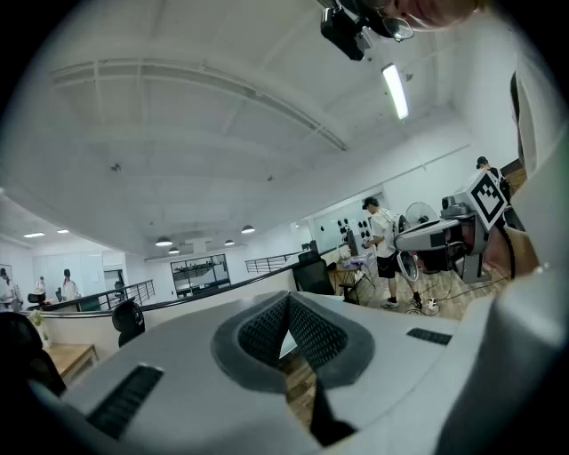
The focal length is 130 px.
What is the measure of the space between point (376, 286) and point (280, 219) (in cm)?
389.0

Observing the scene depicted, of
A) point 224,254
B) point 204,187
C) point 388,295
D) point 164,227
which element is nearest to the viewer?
point 388,295

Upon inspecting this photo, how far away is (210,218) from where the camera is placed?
5461 millimetres

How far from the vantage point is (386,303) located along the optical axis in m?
1.68

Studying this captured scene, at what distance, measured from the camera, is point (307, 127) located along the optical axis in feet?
7.52

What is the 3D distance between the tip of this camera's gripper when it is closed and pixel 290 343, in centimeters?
80.1

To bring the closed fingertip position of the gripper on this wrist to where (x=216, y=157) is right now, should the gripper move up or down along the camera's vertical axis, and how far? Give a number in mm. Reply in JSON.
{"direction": "up", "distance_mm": 1633}

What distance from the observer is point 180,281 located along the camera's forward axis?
5177mm

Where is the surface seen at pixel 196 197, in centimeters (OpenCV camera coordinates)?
(-291.3, -89.5, 381.9)

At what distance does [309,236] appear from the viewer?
19.978 feet

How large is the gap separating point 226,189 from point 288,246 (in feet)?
10.60

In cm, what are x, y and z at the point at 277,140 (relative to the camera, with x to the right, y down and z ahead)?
(-22.0, -197.8, 283.0)

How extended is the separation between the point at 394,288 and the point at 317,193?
3198mm

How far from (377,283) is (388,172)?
257.4 centimetres

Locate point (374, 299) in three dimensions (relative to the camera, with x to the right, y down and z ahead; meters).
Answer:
(1.570, 1.327, 1.988)

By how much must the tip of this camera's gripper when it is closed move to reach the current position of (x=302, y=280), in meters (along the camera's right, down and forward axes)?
(0.195, 0.670, 1.572)

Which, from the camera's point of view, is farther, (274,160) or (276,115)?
(274,160)

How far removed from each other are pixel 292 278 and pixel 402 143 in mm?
3762

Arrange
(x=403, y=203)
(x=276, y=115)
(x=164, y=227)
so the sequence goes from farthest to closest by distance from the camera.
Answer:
(x=164, y=227) > (x=403, y=203) > (x=276, y=115)

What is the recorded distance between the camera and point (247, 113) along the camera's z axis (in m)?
1.95

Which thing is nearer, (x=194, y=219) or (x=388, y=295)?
(x=388, y=295)

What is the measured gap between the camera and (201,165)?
2.76 metres

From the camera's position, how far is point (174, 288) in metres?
4.99

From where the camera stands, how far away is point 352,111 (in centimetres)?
213.8

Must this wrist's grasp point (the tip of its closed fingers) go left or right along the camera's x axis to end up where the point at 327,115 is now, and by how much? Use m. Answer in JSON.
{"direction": "right", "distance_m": 0.794}

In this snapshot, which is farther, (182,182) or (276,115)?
(182,182)

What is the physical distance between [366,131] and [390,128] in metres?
0.62
